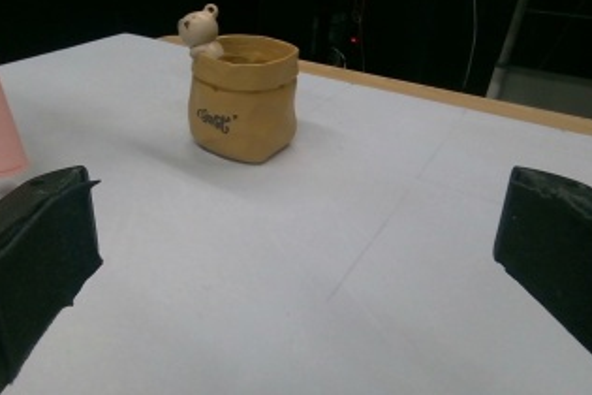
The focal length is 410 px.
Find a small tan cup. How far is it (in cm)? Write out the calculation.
Location: (243, 119)
Edges: (190, 97), (294, 100)
Span in pixels = √((294 - 190)² + (100 - 97)²) = 104 px
Actual span ≈ 7.6 cm
Depth = focal length · actual span / span in pixels = 410 · 7.6 / 104 = 30.0 cm
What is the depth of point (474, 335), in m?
0.179
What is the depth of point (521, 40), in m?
1.427
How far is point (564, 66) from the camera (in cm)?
138.4
